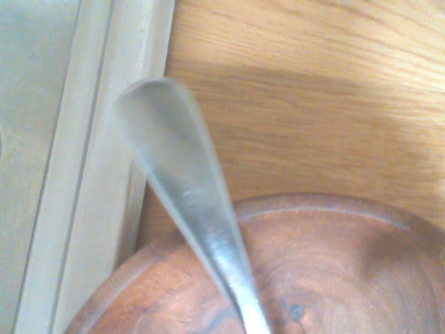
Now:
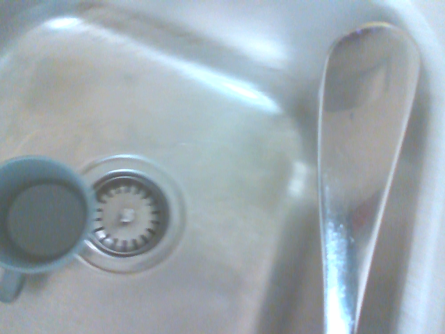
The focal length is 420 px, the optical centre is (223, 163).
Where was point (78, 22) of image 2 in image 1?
out of view
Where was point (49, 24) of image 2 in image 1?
out of view
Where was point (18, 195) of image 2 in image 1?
out of view
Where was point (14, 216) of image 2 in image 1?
out of view
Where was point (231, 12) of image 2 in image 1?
out of view
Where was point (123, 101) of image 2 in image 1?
out of view
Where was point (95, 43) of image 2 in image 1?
out of view
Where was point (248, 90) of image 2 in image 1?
out of view
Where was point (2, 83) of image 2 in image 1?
out of view
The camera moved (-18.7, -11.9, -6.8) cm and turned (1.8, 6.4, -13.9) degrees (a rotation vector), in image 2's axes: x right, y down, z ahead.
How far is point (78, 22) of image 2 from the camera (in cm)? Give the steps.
Match in image 1: out of view, so can't triangulate
Estimated depth ≈ 43.7 cm
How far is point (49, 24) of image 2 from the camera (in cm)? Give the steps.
Match in image 1: out of view, so can't triangulate
Estimated depth ≈ 43.3 cm
